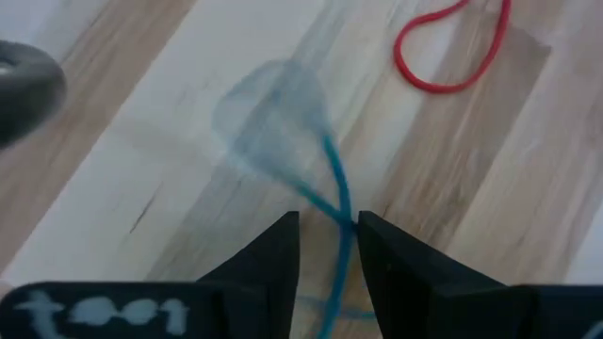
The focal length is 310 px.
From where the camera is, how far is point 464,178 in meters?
0.117

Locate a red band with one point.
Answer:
(452,56)

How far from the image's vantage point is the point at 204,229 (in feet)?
0.365

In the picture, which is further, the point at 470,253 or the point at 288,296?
the point at 470,253

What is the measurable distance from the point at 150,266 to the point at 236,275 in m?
0.063

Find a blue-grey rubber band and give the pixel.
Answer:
[343, 194]

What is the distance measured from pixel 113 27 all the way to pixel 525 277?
185mm

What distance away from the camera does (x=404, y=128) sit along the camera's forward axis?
0.118 m

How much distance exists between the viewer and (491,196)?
117 mm

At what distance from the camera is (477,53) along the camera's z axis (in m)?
0.123

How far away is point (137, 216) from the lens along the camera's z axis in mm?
111

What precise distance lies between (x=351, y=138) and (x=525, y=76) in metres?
0.076

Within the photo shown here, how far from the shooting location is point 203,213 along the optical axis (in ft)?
0.367

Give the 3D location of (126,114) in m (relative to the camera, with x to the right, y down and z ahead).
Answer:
(-0.067, -0.022, 0.115)

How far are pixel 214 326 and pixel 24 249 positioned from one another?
115mm

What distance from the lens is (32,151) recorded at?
0.367ft

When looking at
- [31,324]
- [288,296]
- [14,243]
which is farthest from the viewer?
[14,243]

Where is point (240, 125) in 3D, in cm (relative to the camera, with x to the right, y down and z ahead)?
(-2.4, -1.8, 11.6)

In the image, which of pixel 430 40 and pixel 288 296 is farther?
pixel 430 40
